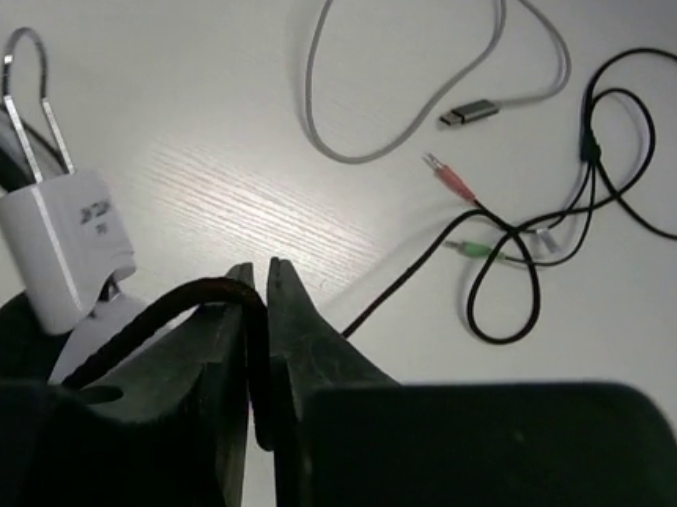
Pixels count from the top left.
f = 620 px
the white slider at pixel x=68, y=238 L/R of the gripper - left
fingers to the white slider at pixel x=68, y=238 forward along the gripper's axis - 10 millimetres
